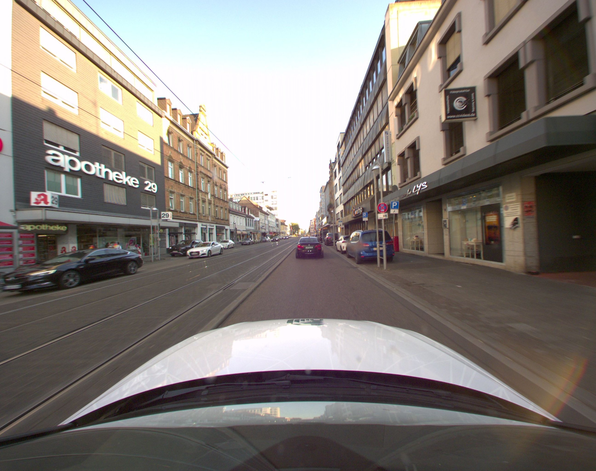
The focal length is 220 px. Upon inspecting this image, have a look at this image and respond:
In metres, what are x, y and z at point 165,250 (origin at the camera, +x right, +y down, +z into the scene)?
(-15.66, 1.88, 25.52)

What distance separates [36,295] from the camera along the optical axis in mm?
7253

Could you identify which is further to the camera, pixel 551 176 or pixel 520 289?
pixel 551 176

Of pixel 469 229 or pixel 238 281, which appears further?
pixel 469 229

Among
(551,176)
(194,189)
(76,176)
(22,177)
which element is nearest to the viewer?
(551,176)

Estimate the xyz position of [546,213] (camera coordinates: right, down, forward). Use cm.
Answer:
(750, -62, 684)

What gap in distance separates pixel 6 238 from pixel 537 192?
2404cm

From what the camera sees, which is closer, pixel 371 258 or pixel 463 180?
pixel 463 180

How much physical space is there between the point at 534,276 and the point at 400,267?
12.9 ft

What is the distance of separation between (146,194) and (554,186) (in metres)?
28.9

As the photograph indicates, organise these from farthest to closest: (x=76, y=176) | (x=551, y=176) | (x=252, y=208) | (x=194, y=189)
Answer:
1. (x=252, y=208)
2. (x=194, y=189)
3. (x=76, y=176)
4. (x=551, y=176)

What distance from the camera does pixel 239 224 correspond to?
177 ft

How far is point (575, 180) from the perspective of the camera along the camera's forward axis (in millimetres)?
6857

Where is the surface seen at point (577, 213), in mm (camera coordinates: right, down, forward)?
(8429, -623, 6842)

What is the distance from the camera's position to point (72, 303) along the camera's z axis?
5.70 metres

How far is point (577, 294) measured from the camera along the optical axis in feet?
15.4

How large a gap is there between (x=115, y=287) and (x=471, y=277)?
11517mm

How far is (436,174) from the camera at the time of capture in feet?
28.8

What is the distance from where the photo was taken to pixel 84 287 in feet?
25.6

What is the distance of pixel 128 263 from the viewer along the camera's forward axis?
36.2 feet

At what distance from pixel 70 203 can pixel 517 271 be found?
2462cm

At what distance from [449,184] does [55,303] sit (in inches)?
506

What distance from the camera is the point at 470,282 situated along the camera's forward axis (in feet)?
20.8
